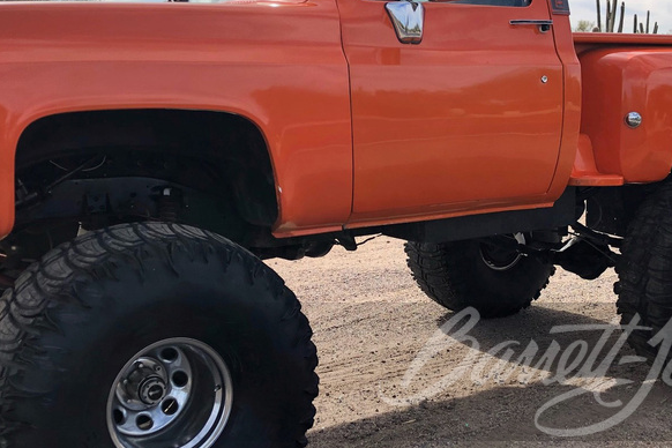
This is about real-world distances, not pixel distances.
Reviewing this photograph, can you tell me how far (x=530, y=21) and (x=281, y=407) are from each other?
196 centimetres

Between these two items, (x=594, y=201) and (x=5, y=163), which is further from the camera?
(x=594, y=201)

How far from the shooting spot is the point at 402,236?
385 cm

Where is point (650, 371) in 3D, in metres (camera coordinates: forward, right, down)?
(4.45, 1.62, 0.76)

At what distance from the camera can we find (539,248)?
4.78 m

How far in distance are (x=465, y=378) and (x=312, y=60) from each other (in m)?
2.13

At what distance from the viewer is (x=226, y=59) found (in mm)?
2967

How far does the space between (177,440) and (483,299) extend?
290 centimetres

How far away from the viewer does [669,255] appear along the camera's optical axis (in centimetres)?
410

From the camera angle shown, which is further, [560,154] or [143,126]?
[560,154]

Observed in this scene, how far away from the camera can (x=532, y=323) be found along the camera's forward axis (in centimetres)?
558

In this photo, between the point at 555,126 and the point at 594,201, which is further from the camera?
the point at 594,201

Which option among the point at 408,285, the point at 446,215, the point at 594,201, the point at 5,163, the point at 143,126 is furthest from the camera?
the point at 408,285

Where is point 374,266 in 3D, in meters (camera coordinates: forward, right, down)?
(7.07, 0.31, 0.34)

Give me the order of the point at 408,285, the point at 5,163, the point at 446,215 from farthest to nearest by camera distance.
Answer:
the point at 408,285
the point at 446,215
the point at 5,163

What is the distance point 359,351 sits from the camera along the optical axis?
4.95 meters

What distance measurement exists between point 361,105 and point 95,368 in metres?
1.34

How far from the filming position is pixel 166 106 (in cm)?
285

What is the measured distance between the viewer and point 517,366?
15.5 feet

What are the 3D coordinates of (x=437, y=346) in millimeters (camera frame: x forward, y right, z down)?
(5057, 586, 712)

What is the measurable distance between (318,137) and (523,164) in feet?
3.44

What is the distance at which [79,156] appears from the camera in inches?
125

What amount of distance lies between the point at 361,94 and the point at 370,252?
4.53m
